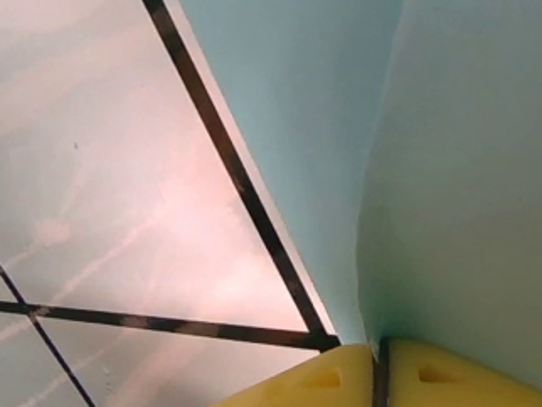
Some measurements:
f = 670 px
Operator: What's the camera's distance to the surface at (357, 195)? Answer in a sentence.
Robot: From the look of it, the surface at (357, 195) is 8.9 cm from the camera.
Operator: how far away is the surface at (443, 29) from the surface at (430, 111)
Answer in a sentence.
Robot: A string stretched from the surface at (430, 111) to the surface at (443, 29) would measure 1.0 cm.
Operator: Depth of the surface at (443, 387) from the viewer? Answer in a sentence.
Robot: The picture puts the surface at (443, 387) at a depth of 7.6 cm.
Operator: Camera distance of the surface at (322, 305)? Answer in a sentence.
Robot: Measured from the camera, the surface at (322, 305) is 10.8 cm away.
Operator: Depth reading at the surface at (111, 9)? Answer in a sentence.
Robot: The surface at (111, 9) is at a depth of 9.7 cm.
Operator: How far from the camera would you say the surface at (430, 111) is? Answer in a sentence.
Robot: The depth of the surface at (430, 111) is 7.3 cm.
